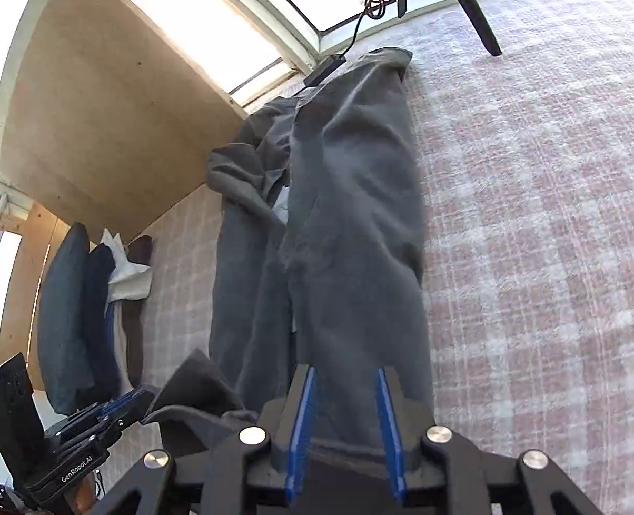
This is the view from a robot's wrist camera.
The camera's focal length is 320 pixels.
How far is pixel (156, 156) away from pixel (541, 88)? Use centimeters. 48.3
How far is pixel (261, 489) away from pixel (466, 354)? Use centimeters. 16.6
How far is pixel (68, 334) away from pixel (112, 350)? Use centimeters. 7.7
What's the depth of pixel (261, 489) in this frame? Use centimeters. 5.9
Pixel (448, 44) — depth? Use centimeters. 29.9
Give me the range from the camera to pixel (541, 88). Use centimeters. 21.2
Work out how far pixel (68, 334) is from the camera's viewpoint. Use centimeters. 36.0
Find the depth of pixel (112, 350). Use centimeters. 40.2
